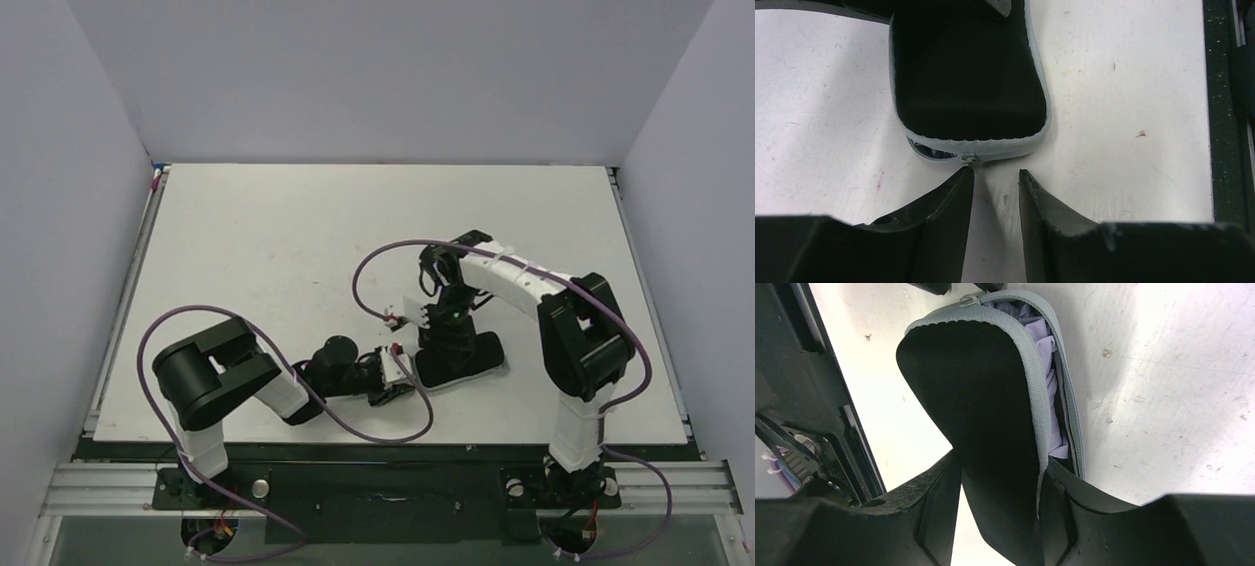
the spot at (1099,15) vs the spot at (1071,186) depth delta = 3.9 centimeters
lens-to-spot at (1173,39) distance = 17.3 centimeters
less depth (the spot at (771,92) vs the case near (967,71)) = the case near (967,71)
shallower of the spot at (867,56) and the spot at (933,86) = the spot at (933,86)
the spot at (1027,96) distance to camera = 12.0 centimeters
